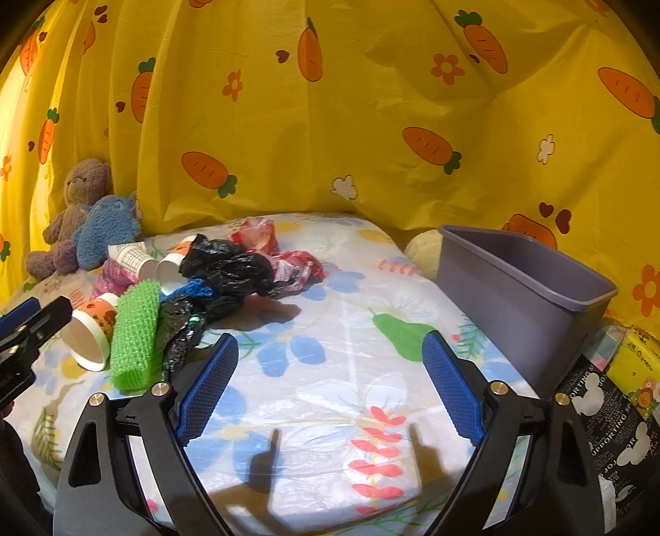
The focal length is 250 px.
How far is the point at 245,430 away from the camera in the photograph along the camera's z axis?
0.501 ft

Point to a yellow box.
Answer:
(635, 363)

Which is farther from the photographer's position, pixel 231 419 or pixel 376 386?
pixel 376 386

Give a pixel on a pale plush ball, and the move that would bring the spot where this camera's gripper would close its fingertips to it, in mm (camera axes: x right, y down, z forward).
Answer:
(425, 251), offset (198, -75, 365)

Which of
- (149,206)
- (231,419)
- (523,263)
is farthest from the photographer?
(149,206)

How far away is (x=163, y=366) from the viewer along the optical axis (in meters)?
0.179

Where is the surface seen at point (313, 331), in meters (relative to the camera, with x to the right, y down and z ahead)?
(-0.015, 0.063, 0.259)

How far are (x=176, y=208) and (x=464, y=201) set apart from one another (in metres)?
0.731

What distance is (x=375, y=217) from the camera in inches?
23.18

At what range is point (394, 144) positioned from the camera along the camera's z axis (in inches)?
21.67

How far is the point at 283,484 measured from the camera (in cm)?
11.6

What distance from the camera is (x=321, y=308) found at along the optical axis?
0.970 ft

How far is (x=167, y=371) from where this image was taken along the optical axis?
0.174 m

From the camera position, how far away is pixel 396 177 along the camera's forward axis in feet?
1.901

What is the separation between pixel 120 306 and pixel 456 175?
2.382ft

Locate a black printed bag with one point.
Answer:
[606, 425]

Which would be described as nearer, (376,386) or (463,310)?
(376,386)

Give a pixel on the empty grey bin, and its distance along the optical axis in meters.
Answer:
(516, 288), 0.188 meters

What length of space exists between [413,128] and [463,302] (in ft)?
1.512

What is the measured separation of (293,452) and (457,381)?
126 millimetres

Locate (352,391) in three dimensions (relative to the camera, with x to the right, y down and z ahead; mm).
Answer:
(19, 98, 188)
